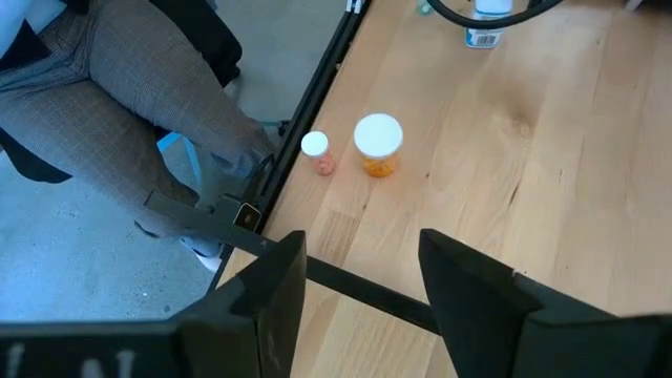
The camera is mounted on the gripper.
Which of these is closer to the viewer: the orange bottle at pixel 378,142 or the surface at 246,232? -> surface at 246,232
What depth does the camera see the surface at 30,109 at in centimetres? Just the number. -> 53.7
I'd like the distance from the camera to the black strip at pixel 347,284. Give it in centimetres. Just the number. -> 16.9
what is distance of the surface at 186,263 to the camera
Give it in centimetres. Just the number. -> 119.8
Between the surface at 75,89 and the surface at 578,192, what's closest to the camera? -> surface at 578,192
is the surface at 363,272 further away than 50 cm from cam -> No
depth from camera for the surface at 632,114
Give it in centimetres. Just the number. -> 35.3
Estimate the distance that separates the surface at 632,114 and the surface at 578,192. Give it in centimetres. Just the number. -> 10.8
